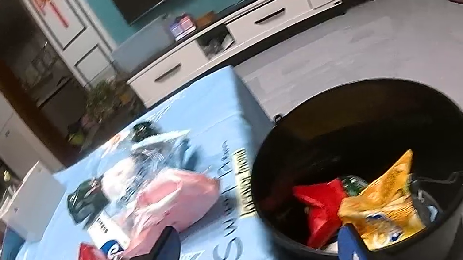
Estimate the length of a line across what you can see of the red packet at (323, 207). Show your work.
Actual span ≈ 7.3 cm
Endpoints: (317, 183), (332, 238)
Span in pixels = √((332 − 317)² + (238 − 183)²) = 57 px
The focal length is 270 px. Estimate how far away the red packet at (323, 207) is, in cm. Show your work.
Depth = focal length × actual span / span in pixels = 270 × 7.3 / 57 = 34.6 cm
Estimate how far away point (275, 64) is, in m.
1.623
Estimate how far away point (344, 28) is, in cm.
157.2
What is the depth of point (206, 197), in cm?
24.4
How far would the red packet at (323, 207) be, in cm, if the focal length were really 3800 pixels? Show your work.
Depth = focal length × actual span / span in pixels = 3800 × 7.3 / 57 = 486.7 cm
